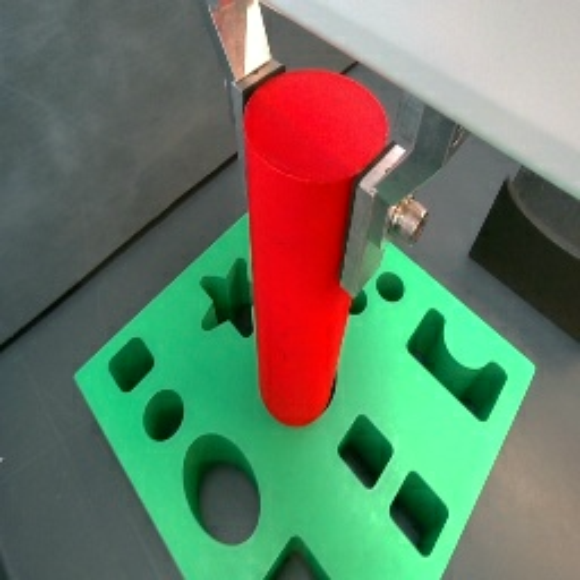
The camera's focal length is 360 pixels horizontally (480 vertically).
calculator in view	no
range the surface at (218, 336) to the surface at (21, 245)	0.197 m
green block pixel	(316, 495)
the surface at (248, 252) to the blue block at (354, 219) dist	no blue block in this image
